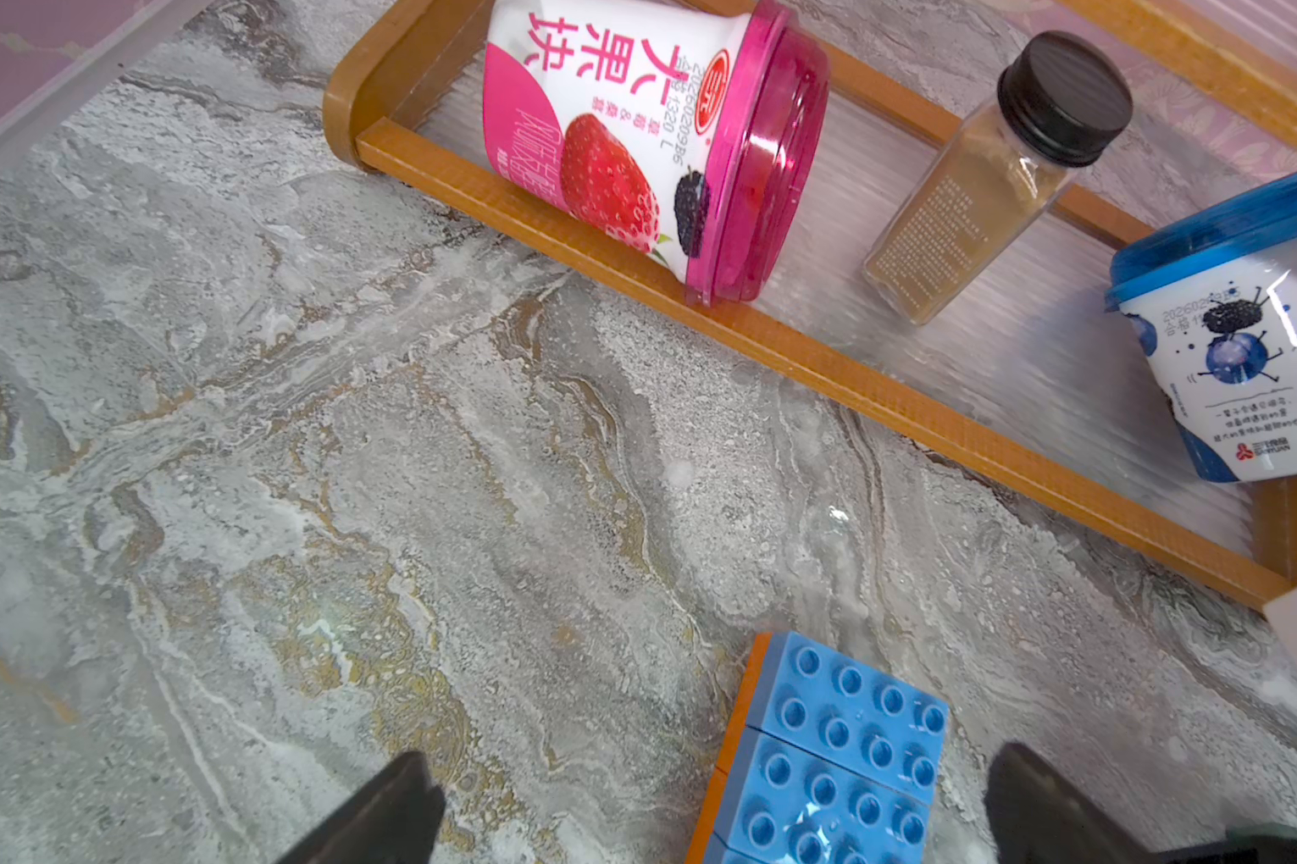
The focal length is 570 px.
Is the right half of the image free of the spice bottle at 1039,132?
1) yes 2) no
2)
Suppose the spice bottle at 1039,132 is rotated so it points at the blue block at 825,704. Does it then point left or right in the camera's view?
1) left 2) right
1)
